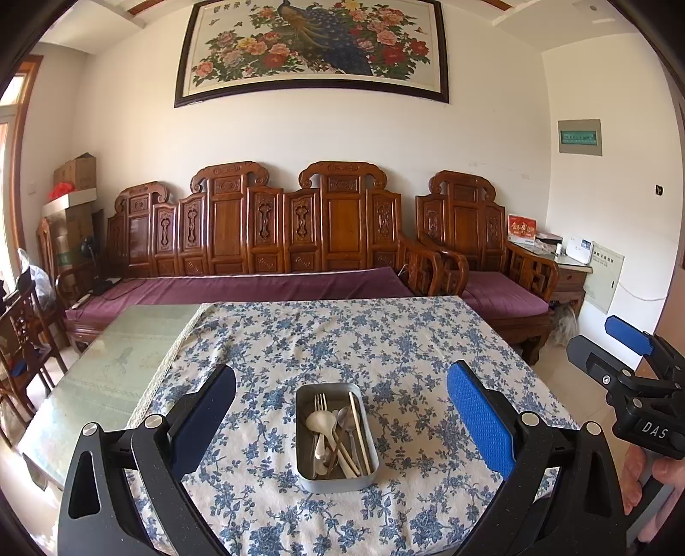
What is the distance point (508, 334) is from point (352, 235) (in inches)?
40.44

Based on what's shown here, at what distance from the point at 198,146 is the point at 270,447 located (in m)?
1.693

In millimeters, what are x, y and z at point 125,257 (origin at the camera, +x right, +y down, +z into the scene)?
(-1544, -239, 1394)

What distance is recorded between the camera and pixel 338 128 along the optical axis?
1.366m

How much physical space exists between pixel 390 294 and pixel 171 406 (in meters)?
1.030

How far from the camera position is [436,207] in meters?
1.534

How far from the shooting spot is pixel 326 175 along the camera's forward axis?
56.44 inches

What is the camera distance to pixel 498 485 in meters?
0.296

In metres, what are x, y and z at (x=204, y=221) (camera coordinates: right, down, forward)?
(-0.849, -0.431, 1.427)

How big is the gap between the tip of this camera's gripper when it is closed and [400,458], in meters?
0.372

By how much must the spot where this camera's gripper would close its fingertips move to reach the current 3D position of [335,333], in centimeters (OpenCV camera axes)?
(-2.0, 8.7, 61.3)

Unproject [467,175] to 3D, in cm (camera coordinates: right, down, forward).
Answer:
(83.0, -77.1, 148.6)

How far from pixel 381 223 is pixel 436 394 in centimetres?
118.7

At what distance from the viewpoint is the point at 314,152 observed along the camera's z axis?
55.73 inches

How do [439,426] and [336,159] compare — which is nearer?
[439,426]

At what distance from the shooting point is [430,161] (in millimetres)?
1478

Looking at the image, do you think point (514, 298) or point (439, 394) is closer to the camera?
point (439, 394)

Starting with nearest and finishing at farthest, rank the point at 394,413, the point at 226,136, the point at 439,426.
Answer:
the point at 439,426
the point at 394,413
the point at 226,136

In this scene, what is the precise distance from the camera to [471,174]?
4.960 feet

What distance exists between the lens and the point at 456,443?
1.306ft

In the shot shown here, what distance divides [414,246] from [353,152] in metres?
0.698

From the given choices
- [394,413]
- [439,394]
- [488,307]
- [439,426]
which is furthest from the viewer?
[488,307]

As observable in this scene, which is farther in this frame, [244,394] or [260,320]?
[260,320]

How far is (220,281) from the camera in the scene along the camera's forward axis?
1.370 m

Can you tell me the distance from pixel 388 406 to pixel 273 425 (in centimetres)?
23.3

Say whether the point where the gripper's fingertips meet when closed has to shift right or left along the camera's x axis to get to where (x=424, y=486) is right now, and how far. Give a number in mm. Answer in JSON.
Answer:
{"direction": "right", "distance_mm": 133}

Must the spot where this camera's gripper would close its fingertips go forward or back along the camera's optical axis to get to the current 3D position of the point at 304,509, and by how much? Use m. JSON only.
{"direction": "forward", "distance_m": 0.159}
